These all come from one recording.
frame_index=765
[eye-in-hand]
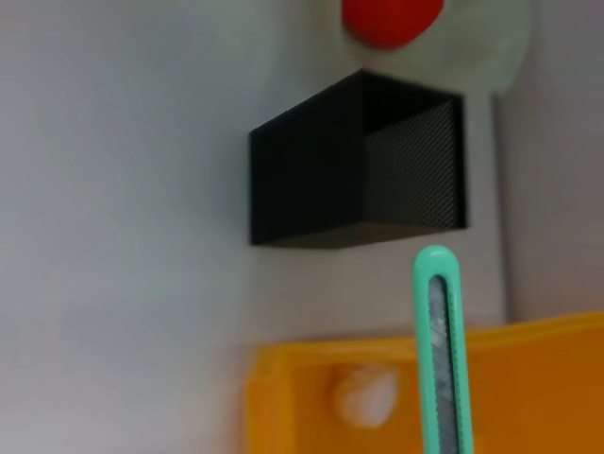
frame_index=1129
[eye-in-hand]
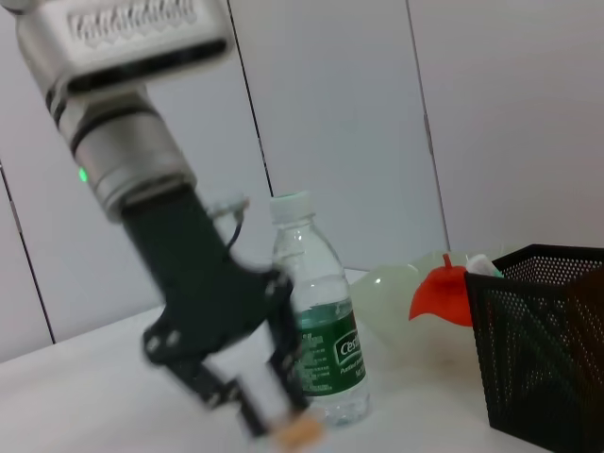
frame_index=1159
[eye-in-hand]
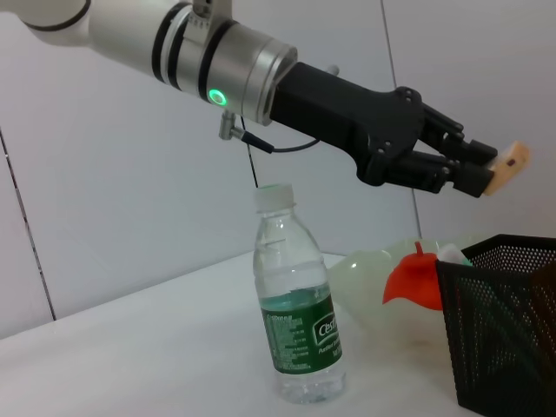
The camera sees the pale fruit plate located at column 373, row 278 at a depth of 61.6 cm.
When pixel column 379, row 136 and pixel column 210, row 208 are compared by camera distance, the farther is pixel column 210, row 208.
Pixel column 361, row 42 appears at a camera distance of 70.5 cm.
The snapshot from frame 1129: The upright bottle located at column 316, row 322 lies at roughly 41.5 cm from the camera.
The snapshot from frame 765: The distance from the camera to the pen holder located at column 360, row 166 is 26.2 cm.
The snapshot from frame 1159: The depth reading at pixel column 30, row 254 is 81.5 cm.
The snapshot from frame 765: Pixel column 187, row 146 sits 33.3 cm from the camera.
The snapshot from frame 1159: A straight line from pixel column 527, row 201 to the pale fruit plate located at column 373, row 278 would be 18.5 cm long.
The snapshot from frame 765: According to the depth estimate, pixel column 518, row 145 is 48.0 cm from the camera.
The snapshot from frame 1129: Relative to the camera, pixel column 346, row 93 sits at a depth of 79.4 cm.
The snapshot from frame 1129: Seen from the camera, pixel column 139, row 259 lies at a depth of 89.7 cm.
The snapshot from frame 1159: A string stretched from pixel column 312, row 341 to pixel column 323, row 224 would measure 47.5 cm.
